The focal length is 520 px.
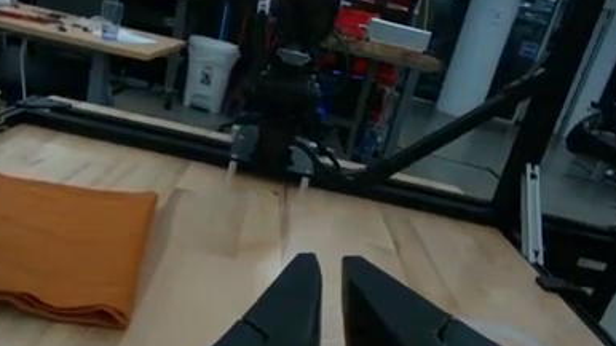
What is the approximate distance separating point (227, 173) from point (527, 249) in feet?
1.40

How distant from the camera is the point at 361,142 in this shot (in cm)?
343.4

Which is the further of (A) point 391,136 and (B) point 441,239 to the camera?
(A) point 391,136

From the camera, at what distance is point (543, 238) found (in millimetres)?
771

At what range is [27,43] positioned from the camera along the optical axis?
96.86 inches

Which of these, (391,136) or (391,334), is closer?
(391,334)

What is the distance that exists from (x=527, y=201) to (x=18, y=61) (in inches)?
99.24

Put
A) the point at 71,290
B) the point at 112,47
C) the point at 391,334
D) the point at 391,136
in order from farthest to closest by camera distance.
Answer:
the point at 391,136 → the point at 112,47 → the point at 71,290 → the point at 391,334

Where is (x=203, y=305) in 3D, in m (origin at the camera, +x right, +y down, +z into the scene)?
(-0.086, 0.108, 0.415)

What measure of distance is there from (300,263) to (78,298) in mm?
319

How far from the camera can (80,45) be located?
2.12 meters

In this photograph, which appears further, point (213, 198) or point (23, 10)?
point (23, 10)

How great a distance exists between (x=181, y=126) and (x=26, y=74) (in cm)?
205.9

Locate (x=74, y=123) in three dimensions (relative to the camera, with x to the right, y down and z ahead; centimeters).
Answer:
(-34.3, -7.2, 74.5)

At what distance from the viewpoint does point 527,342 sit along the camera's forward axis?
19.17 inches

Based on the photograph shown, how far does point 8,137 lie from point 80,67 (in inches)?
82.39

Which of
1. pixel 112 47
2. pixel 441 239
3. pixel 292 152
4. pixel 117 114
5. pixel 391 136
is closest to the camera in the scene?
pixel 441 239

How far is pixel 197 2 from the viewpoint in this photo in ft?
16.80

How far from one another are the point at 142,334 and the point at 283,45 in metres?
0.43

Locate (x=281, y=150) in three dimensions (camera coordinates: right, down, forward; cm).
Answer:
(-3.9, -3.2, 75.3)

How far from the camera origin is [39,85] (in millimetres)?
2521

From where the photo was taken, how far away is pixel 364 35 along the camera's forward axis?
2.68 meters

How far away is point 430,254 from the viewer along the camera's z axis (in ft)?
2.09
